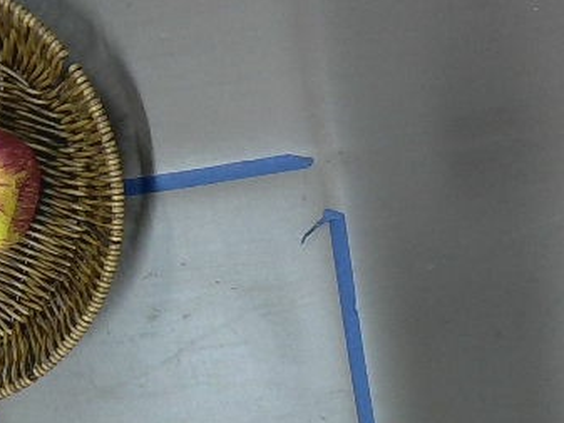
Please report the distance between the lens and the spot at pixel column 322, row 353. 18.5 inches.
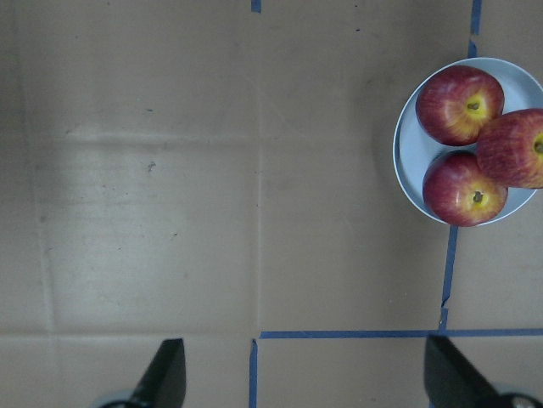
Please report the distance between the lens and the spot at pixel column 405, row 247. 18.7 inches.
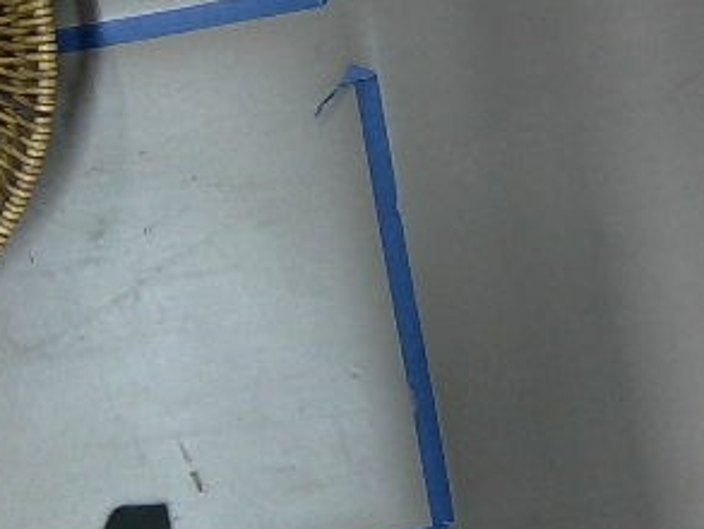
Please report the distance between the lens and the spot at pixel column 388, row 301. 18.7 inches.
